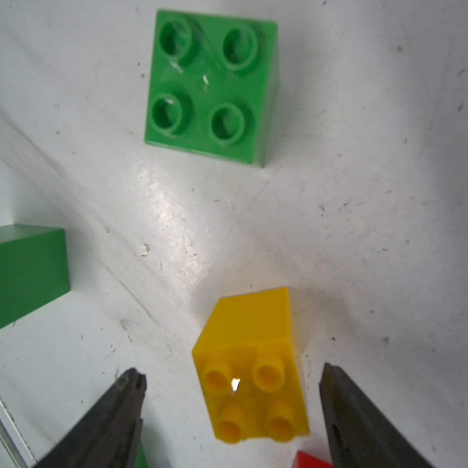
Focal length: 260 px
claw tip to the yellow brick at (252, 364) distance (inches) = 0.9
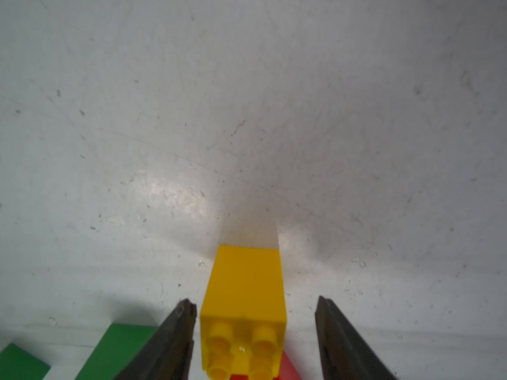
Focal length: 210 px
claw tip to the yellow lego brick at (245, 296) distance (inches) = 0.6
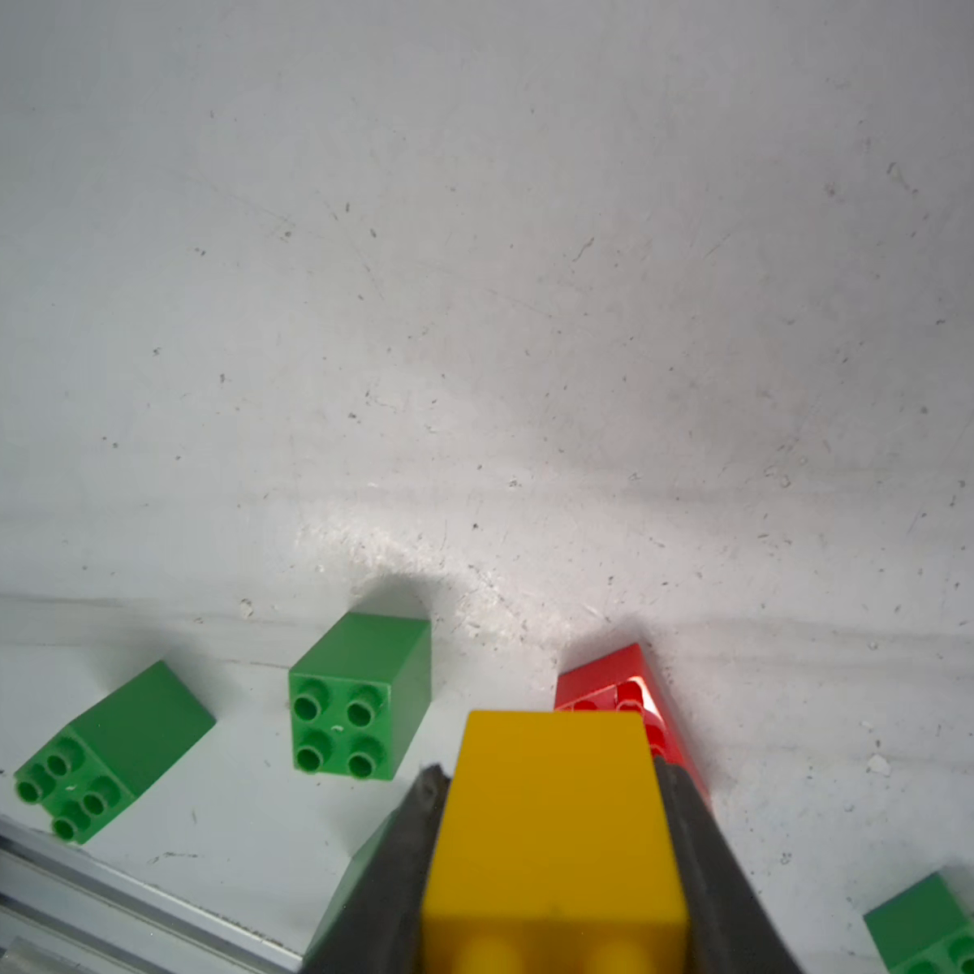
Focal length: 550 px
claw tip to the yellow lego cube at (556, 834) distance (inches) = 1.0
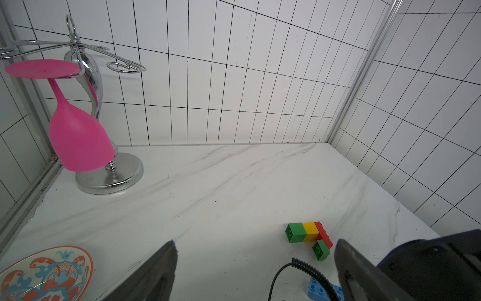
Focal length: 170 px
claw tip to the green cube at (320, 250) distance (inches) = 15.3
